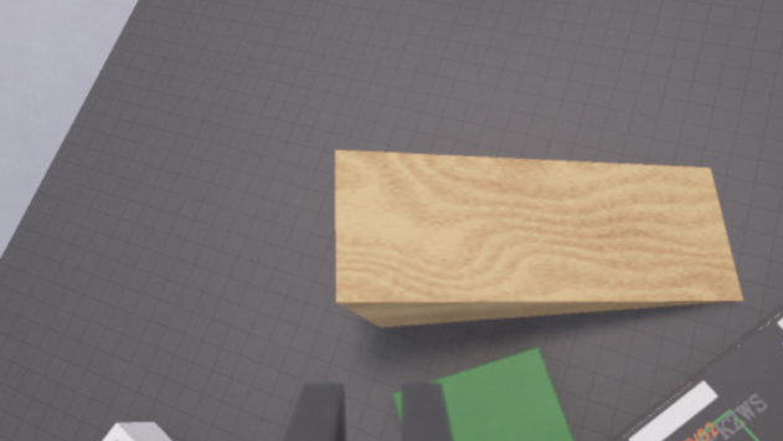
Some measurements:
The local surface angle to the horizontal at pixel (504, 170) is 23 degrees.
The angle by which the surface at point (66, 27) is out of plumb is 0 degrees.
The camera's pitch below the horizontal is 67 degrees.
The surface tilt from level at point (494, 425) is 0 degrees.
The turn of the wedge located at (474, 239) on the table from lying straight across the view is 2 degrees.
